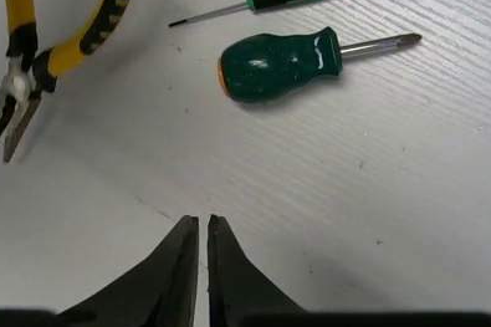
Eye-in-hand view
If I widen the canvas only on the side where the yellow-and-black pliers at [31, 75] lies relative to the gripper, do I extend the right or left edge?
left

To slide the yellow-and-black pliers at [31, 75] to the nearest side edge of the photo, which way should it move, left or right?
left

